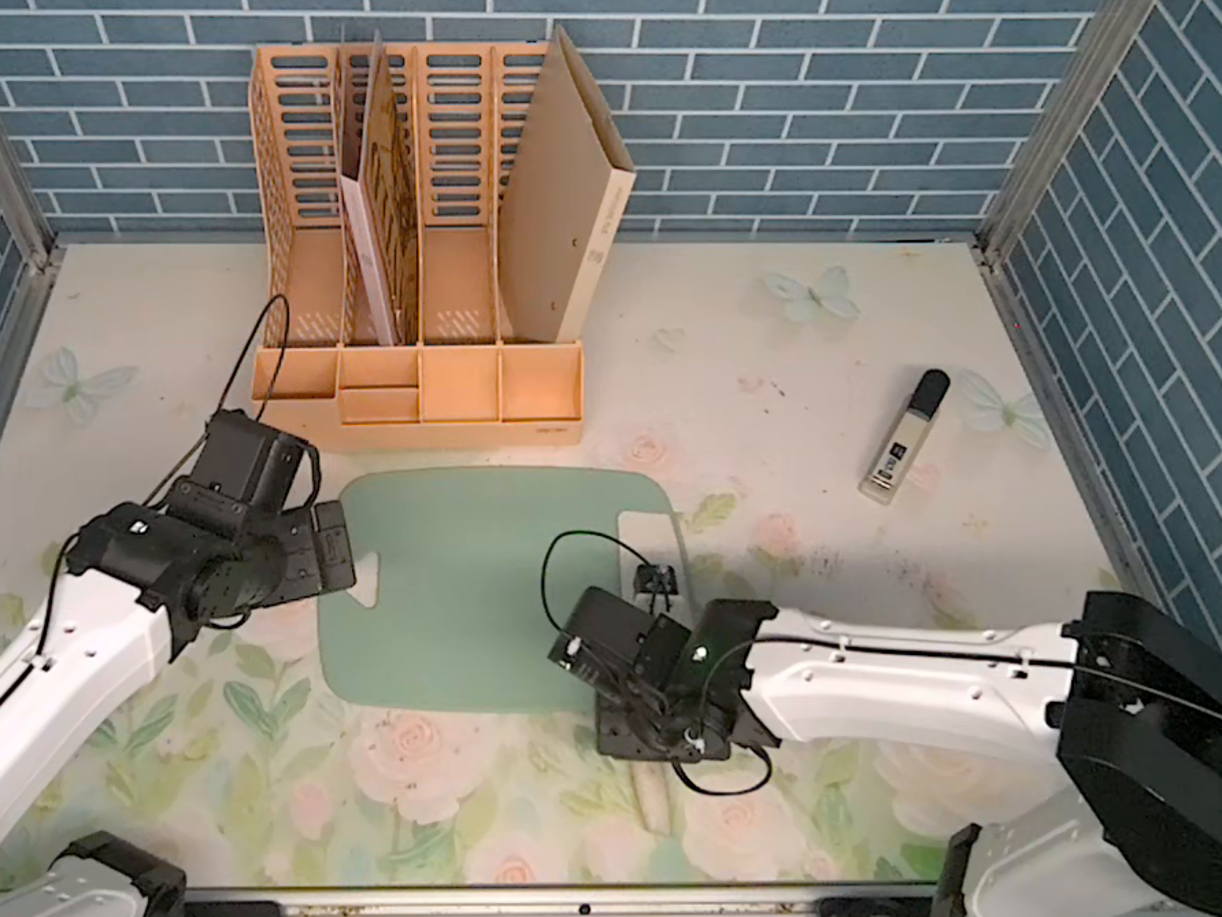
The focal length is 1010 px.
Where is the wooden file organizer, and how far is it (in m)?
(384, 252), 0.952 m
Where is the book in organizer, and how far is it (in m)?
(377, 204), 0.911 m
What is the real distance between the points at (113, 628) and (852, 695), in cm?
39.4
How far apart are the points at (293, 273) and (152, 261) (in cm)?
18.1
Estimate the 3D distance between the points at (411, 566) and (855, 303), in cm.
60.9
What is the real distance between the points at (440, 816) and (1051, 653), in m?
0.514
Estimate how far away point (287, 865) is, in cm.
79.6
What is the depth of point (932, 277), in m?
1.219
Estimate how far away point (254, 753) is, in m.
0.851
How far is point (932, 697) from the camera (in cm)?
51.2
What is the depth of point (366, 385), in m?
1.030
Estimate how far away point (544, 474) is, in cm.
102.3
